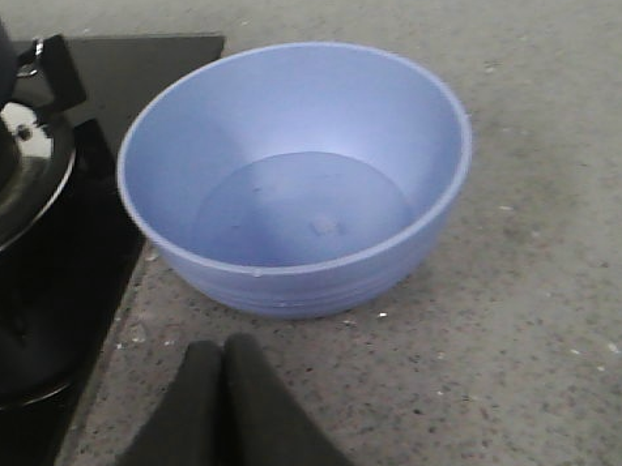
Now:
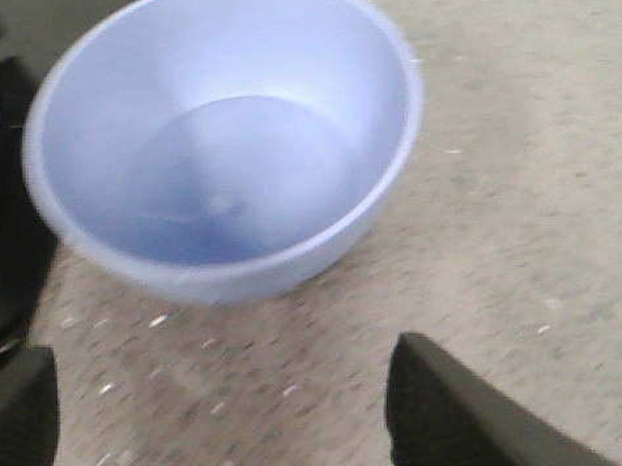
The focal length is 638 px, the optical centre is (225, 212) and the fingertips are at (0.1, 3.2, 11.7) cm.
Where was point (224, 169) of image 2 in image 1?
[285, 206]
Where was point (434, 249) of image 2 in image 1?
[489, 292]
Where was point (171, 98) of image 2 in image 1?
[238, 150]
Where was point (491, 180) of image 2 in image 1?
[542, 234]
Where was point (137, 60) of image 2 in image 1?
[211, 111]
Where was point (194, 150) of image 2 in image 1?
[258, 192]
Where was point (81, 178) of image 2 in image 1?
[156, 207]
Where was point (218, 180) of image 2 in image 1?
[281, 214]
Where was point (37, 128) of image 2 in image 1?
[123, 155]
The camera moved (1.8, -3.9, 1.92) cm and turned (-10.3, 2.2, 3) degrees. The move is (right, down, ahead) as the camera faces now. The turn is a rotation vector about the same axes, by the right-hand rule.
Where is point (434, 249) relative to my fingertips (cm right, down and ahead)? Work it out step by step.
Same point in image 1: (489, 292)
Lens distortion: small
Without the rotation = (489, 292) rotated by (10.3, -2.2, -3) degrees = (460, 164)
Parallax in y = 164 - 249 = -85 px
Pixels from centre = 164 - 212 = -48 px
Depth = (focal length * move down - pixels from centre * move ahead) / parallax = (638 * (-3.9) - (-48) * 1.92) / (-85) = (-2488.2 - (-92.16)) / (-85) = -2396.04 / (-85) = 28.2 cm
Right of the camera = (x - centre x) * depth / focal length = (434 - 225) * 28.2 / 638 = 9.2 cm
Down from the camera = (y - centre y) * depth / focal length = (249 - 212) * 28.2 / 638 = 1.6 cm
Offset = (right, down, depth) - fingertips = (9.2, 1.6, 28.2) - (0.1, 3.2, 11.7) = (9.1, -1.6, 16.5) cm
Is that point where the fingertips would close? no
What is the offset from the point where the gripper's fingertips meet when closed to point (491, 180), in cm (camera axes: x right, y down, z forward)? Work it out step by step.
Same point in image 1: (542, 234)
Lens distortion: small
Without the rotation = (542, 234) rotated by (10.3, -2.2, -3) degrees = (513, 103)
Parallax in y = 103 - 180 = -77 px
Pixels from centre = 103 - 212 = -109 px
Depth = (focal length * move down - pixels from centre * move ahead) / parallax = (638 * (-3.9) - (-109) * 1.92) / (-77) = (-2488.2 - (-209.28)) / (-77) = -2278.92 / (-77) = 29.6 cm
Right of the camera = (x - centre x) * depth / focal length = (491 - 225) * 29.6 / 638 = 12.3 cm
Down from the camera = (y - centre y) * depth / focal length = (180 - 212) * 29.6 / 638 = -1.5 cm
Offset = (right, down, depth) - fingertips = (12.3, -1.5, 29.6) - (0.1, 3.2, 11.7) = (12.2, -4.7, 17.9) cm
Is that point where the fingertips would close? no
